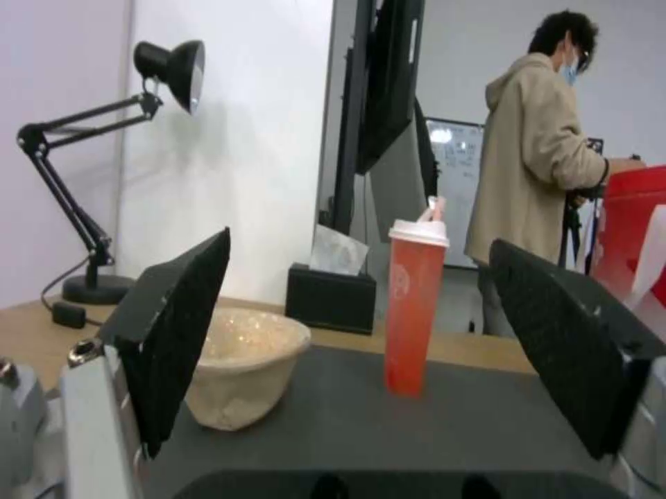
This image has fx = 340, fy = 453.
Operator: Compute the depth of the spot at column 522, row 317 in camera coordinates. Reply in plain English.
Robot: Close to 10.6cm.
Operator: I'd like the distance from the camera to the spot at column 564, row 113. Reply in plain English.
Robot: About 121.3cm from the camera.
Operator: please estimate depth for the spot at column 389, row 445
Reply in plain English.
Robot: Roughly 37.0cm.
